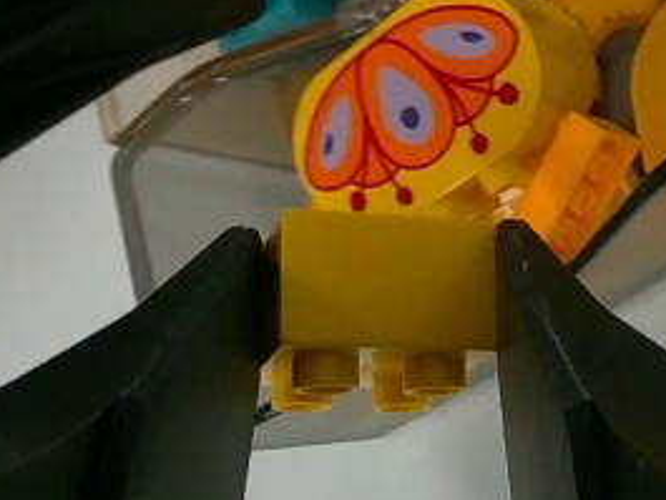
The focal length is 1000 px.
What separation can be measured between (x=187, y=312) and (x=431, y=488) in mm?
156

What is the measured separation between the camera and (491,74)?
19.3 centimetres

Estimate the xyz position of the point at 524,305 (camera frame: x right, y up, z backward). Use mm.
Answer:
(21, -6, -110)

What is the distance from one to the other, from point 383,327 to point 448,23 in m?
0.09

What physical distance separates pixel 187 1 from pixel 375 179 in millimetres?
54

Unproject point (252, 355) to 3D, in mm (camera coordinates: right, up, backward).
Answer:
(-10, -13, -135)

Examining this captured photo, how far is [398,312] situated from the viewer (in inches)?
5.26

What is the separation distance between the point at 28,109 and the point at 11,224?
0.22 metres

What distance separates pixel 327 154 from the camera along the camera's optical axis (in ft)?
0.72

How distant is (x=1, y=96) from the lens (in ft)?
0.62

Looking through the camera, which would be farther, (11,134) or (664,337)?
(664,337)

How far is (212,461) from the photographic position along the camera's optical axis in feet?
0.37

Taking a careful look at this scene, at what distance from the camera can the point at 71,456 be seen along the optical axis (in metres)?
0.07

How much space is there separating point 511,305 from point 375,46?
0.340ft

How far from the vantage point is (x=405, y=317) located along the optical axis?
134 millimetres

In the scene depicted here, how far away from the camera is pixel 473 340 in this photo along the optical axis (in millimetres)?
134

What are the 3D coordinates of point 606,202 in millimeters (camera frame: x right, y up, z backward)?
(57, 10, -202)

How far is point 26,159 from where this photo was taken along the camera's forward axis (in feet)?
1.33
